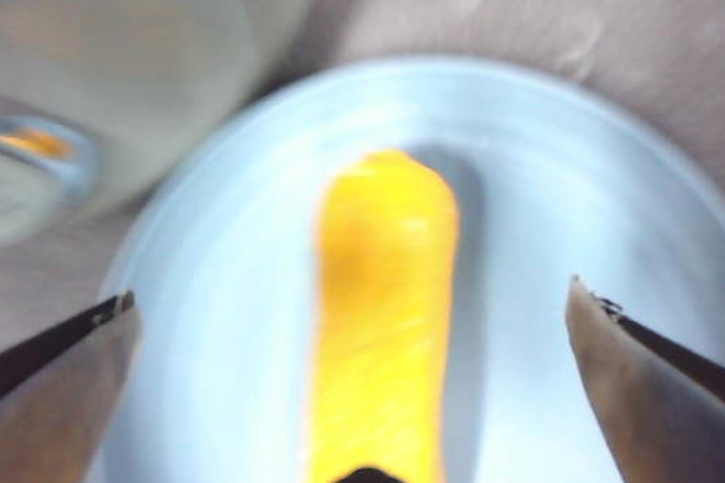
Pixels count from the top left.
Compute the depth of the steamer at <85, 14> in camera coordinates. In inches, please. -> 5.7 inches
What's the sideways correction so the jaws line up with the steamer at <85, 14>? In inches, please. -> left 2.5 inches
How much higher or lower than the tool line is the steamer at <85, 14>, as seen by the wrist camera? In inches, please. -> up 2.3 inches
